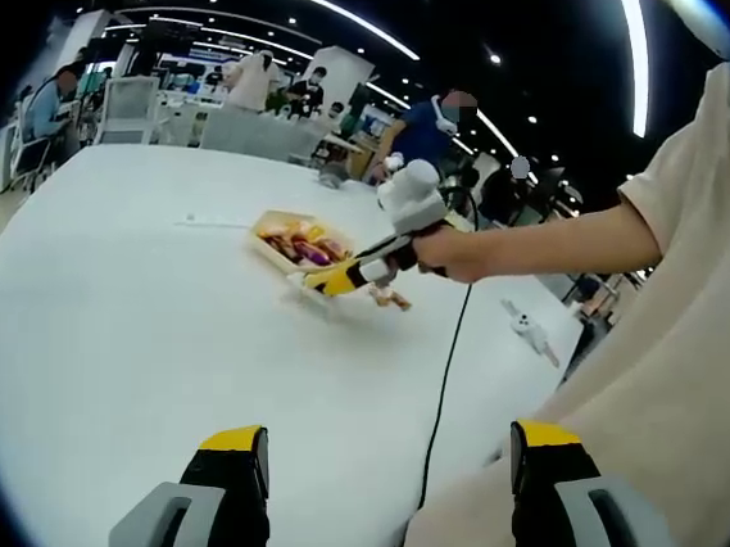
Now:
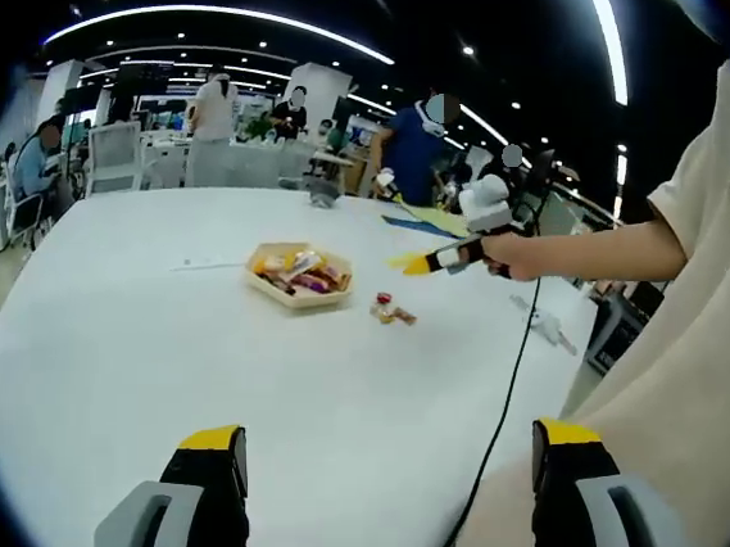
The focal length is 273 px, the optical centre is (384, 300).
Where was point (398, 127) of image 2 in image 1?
[411, 121]
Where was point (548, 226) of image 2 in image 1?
hidden
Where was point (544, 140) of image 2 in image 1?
[554, 158]
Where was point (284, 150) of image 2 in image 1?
[296, 128]
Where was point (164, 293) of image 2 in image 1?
[165, 244]
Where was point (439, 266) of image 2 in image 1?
moved
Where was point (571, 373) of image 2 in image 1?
[553, 382]
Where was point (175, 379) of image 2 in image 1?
[166, 330]
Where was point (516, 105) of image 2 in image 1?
[533, 120]
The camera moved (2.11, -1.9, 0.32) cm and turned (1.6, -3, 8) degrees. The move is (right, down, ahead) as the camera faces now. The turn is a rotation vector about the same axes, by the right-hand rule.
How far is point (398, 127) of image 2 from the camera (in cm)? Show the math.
Match in image 1: (411, 121)
Lens distortion: too large to triangulate
Depth: about 137.0 cm
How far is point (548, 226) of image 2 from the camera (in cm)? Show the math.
Match in image 1: hidden, so can't triangulate
Depth: about 501.4 cm
